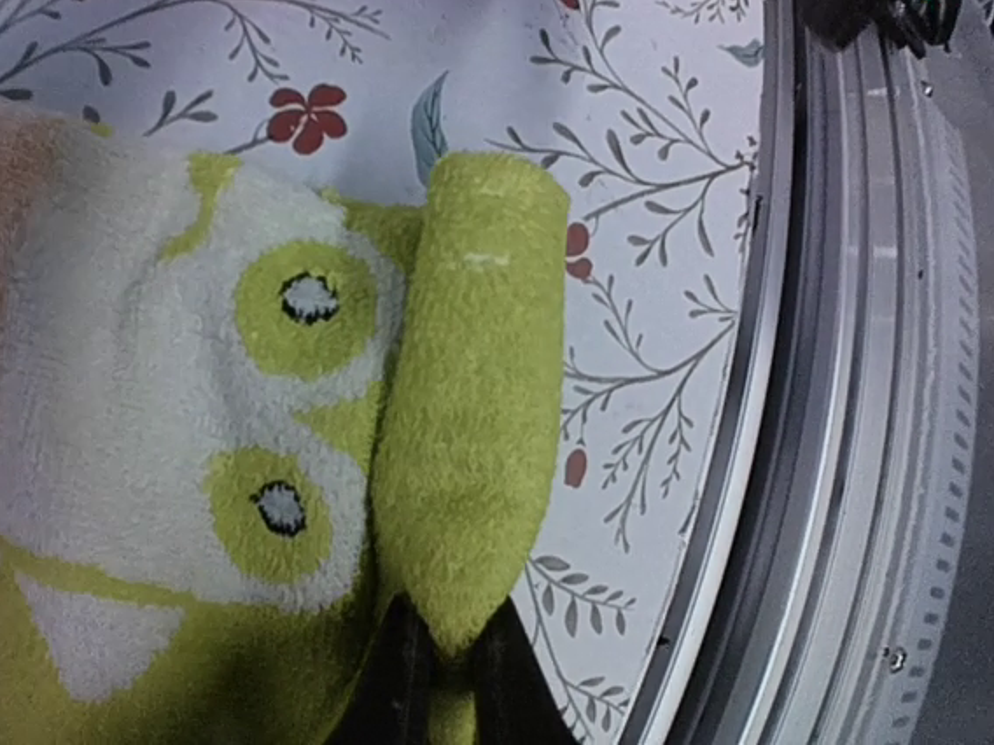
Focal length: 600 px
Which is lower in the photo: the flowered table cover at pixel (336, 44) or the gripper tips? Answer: The gripper tips
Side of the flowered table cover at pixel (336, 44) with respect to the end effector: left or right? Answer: Left
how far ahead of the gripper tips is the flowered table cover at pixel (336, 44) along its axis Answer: 7.7 cm
